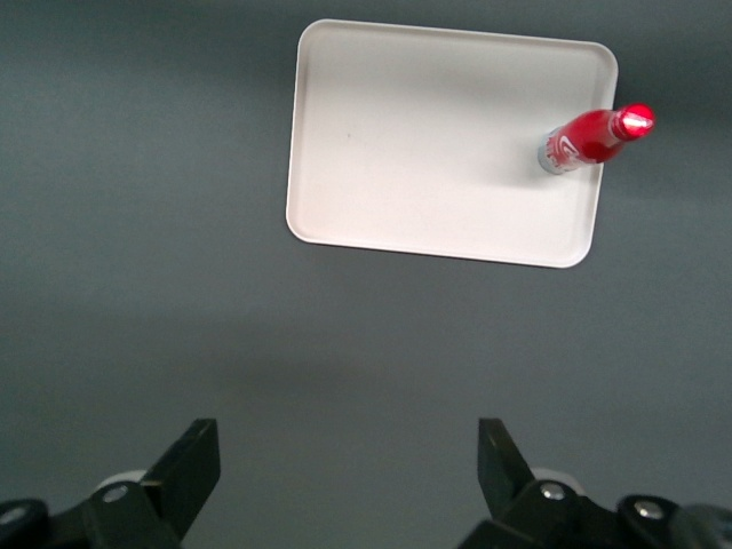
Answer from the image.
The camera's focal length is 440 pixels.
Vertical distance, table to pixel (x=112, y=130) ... 0.0 cm
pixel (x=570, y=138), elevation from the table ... 10.6 cm
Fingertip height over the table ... 41.2 cm
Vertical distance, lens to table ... 55.7 cm
